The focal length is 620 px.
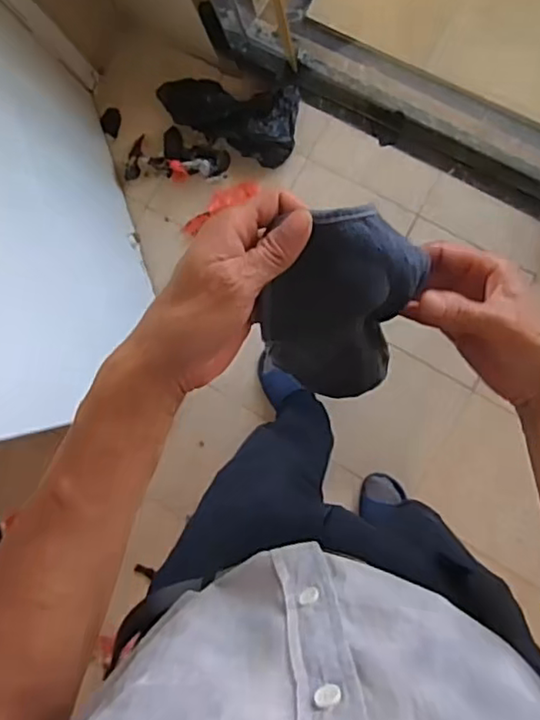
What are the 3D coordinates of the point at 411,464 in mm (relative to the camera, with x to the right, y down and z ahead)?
(377, 269, 1714)

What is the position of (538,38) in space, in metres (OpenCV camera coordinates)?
(0.655, -0.784, 1.419)

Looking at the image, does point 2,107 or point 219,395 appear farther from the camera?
point 219,395

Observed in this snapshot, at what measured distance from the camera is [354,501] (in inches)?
56.29

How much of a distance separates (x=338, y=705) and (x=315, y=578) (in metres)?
0.093

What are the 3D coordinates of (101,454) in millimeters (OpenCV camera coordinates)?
(-97, 52, 364)

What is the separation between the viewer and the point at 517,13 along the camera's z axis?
1421mm

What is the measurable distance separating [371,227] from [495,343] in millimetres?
114

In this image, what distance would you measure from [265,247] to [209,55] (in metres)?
1.399

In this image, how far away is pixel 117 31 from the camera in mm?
1411

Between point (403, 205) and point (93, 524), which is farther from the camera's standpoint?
point (403, 205)

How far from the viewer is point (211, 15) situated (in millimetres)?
1283

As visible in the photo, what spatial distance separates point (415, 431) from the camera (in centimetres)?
170.6

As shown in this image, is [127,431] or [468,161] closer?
[127,431]

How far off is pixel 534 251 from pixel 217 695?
1.278 m

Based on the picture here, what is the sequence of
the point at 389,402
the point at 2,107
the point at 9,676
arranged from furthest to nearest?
the point at 389,402 > the point at 2,107 > the point at 9,676

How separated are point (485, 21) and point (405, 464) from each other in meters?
1.161

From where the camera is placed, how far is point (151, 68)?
59.93 inches

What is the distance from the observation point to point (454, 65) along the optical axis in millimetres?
1475

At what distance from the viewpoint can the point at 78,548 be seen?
0.374 m

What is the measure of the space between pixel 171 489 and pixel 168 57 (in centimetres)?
108.0

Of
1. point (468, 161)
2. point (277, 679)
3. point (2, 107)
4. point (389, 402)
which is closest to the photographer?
point (277, 679)

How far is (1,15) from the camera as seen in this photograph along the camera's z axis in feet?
3.712
